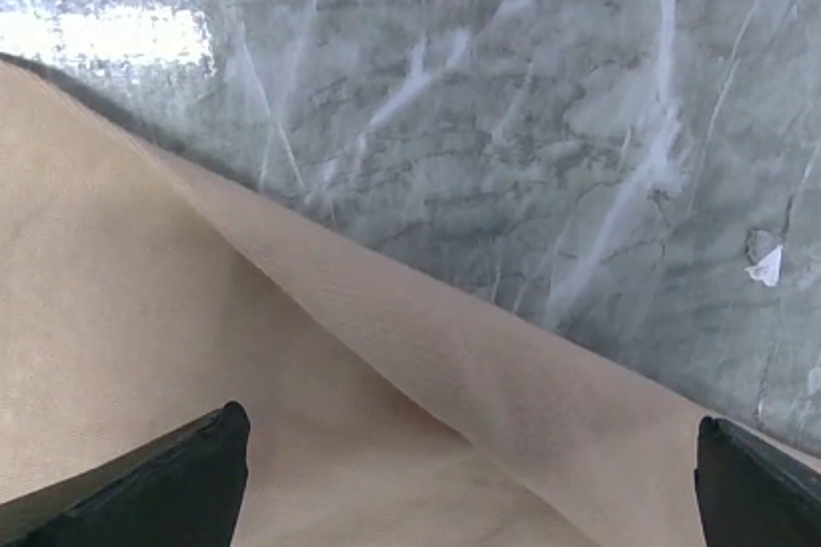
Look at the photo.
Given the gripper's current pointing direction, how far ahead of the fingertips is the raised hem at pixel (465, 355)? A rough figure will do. Around 0.03m forward.
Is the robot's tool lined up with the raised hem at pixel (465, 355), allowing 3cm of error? yep
